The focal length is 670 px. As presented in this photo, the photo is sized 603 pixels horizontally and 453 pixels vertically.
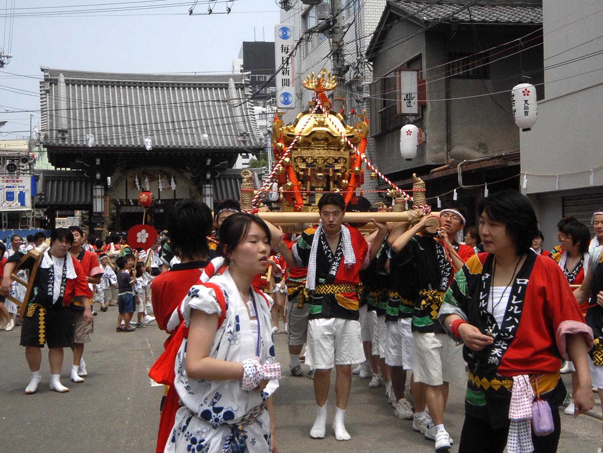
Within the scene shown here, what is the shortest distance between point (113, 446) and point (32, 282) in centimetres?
296

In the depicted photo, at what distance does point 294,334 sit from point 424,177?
34.3 feet

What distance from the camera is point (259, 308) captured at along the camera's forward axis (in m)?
3.30

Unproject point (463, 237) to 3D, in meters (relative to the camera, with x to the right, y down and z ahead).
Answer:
(3.51, 0.24, 14.50)

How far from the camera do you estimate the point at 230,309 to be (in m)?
3.10

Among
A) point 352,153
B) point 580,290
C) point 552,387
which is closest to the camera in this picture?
point 552,387

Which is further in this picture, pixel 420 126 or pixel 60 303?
pixel 420 126

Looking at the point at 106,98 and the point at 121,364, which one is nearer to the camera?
the point at 121,364

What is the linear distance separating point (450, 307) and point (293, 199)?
564 cm

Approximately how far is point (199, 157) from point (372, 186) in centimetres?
657

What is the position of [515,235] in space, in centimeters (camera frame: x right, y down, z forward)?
(111, 4, 348)

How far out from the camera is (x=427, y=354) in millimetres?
5920

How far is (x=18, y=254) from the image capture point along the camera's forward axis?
1241 cm

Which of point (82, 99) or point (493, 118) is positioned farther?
point (82, 99)

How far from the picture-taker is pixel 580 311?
344 centimetres

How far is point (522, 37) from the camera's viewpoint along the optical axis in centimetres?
1733

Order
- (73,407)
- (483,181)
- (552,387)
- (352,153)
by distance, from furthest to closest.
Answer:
(483,181), (352,153), (73,407), (552,387)

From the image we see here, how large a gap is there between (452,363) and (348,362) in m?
0.93

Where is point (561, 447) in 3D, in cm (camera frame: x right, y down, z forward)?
(226, 191, 578)

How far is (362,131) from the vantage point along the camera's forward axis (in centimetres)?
952

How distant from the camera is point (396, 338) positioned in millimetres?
6764

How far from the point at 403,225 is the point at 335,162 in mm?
3257

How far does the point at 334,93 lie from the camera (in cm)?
2465
